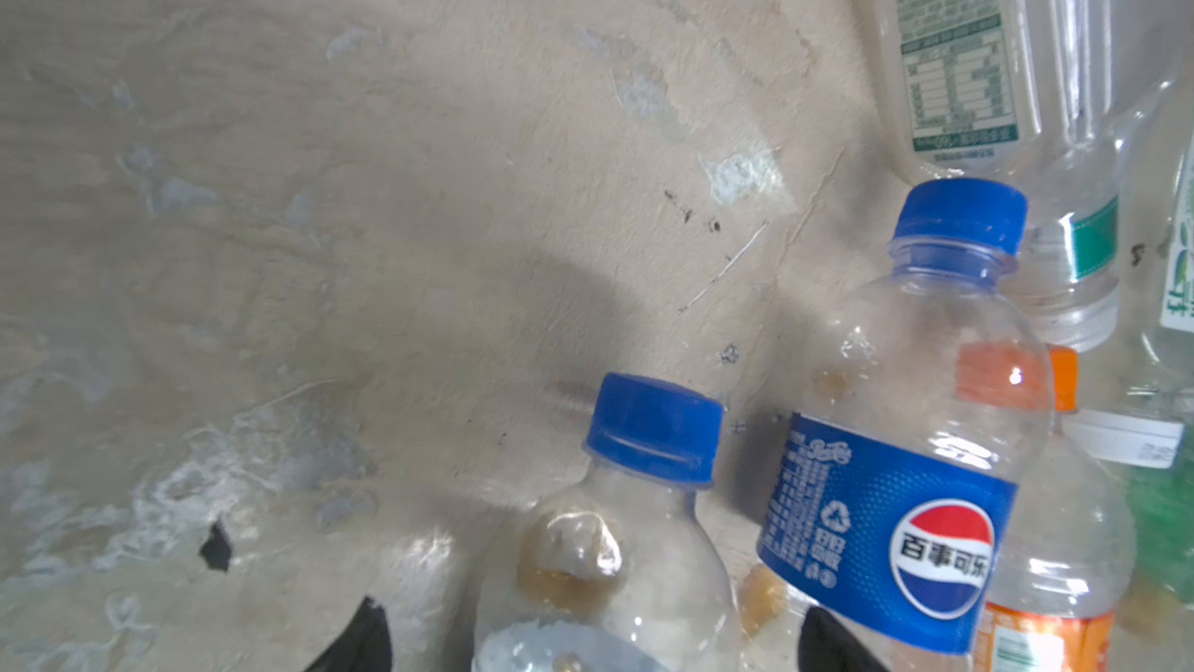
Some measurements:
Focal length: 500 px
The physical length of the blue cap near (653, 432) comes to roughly 30 millimeters.
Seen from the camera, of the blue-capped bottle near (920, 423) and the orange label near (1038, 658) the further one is the orange label.
